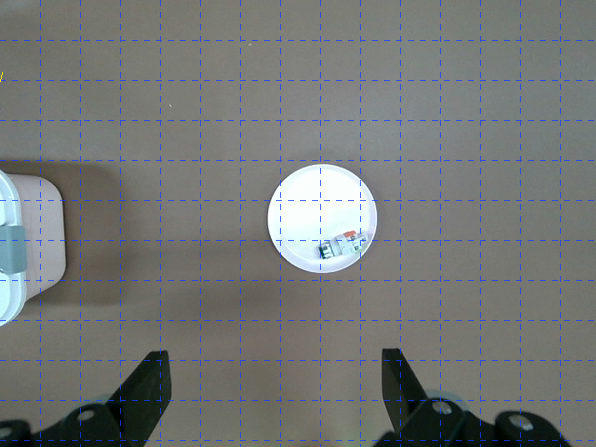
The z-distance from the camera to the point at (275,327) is 65.3 cm.
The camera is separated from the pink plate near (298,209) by 62.3 cm.
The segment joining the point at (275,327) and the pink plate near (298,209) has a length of 21.8 cm.
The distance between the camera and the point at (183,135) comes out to 61.1 cm.
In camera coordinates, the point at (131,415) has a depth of 11.6 cm.
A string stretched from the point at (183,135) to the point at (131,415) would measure 55.8 cm.
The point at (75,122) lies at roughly 61.0 cm from the camera.
